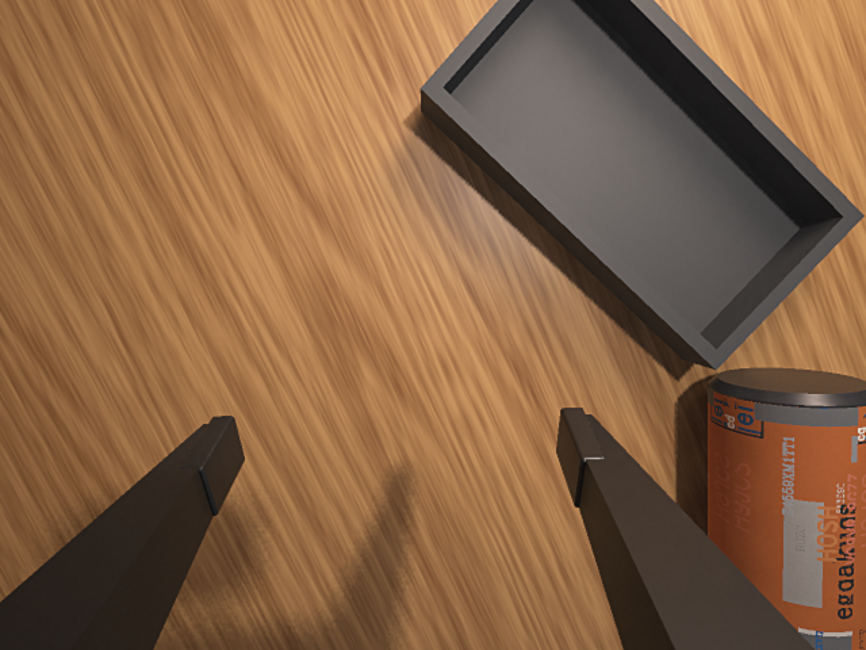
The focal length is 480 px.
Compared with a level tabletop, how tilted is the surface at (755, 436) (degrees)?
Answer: 57
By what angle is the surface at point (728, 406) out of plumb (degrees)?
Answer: 10
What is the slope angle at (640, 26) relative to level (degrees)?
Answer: 90
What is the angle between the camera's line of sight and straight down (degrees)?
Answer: 5
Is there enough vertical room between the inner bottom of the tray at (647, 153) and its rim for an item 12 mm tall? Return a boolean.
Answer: True
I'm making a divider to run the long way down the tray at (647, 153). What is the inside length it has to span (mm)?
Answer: 176
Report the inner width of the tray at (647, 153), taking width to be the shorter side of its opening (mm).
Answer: 84
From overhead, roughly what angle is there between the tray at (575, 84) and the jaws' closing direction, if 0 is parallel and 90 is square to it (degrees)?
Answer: 44
